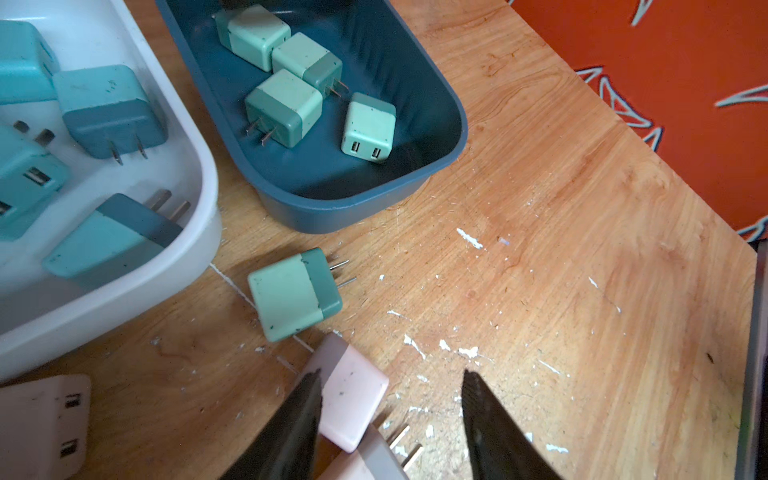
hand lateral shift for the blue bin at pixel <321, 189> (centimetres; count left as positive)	5
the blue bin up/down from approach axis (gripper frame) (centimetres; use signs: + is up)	2
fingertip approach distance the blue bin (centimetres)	14
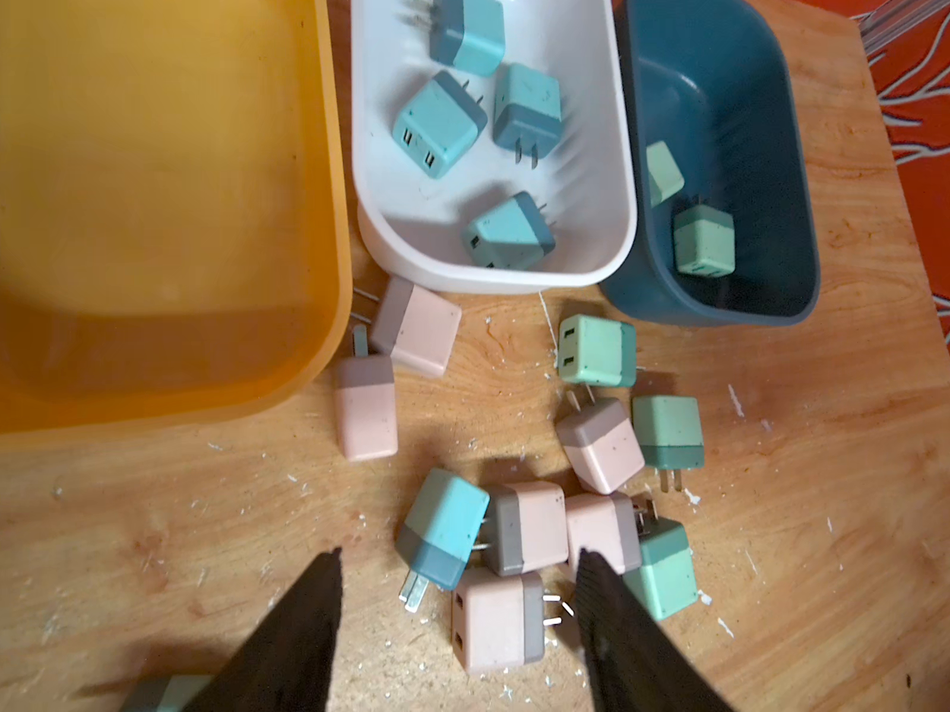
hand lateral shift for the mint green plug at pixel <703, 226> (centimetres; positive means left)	-19
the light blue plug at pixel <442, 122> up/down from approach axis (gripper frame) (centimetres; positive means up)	9
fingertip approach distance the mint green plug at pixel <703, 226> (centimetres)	25
